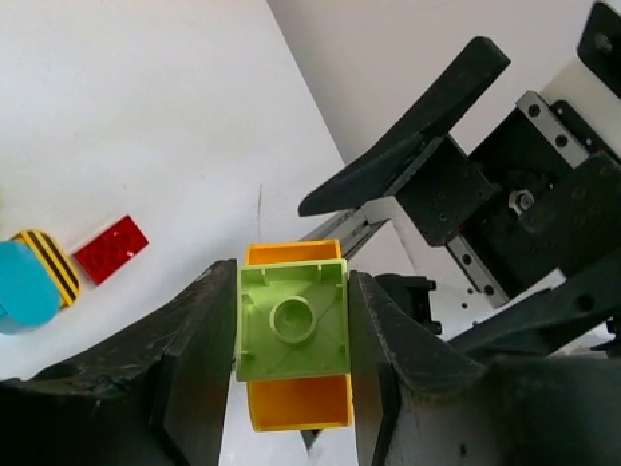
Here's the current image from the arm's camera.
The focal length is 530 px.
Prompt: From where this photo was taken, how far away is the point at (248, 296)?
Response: 151 mm

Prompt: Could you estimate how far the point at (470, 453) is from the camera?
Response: 46 mm

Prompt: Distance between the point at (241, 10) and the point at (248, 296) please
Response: 660 mm

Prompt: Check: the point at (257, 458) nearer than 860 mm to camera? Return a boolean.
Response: true

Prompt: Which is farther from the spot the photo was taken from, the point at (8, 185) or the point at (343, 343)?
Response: the point at (8, 185)

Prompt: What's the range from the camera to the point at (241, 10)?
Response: 719 mm

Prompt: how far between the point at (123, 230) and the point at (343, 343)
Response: 337 mm

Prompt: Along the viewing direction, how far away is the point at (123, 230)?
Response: 441 mm

